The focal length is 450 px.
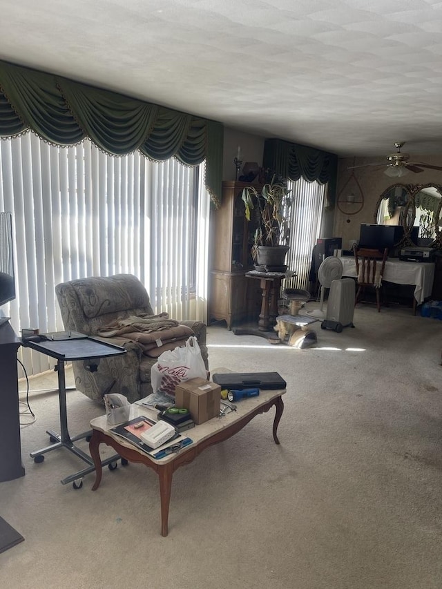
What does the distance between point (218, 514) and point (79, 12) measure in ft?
8.27

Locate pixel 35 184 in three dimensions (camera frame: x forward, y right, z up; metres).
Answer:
(3.40, -1.41, 0.84)

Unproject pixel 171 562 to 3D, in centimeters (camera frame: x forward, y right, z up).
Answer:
(181, -20, -109)

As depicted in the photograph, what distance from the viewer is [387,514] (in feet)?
7.09

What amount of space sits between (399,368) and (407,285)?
317 centimetres

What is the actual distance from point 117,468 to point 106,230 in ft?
7.28

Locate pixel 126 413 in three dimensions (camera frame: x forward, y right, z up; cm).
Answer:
(214, -46, -57)

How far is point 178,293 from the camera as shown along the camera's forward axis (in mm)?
4879

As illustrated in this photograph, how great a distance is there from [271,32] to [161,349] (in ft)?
6.59

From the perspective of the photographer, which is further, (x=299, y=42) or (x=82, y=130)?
(x=82, y=130)

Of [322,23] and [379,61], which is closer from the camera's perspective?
[322,23]

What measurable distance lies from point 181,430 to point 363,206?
20.7 feet

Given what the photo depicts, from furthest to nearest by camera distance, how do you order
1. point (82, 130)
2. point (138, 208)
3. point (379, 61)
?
1. point (138, 208)
2. point (82, 130)
3. point (379, 61)

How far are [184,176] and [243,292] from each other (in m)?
1.53

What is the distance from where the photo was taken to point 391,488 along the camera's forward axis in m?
2.36

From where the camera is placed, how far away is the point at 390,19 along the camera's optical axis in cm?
213

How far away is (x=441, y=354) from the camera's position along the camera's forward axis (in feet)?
14.9

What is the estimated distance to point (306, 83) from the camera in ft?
10.7

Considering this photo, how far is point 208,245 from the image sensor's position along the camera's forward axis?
5.20m

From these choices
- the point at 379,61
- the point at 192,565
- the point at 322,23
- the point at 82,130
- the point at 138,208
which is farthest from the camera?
the point at 138,208

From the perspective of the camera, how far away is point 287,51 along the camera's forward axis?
263cm

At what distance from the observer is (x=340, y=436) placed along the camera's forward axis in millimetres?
2879

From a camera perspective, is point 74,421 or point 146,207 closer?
point 74,421
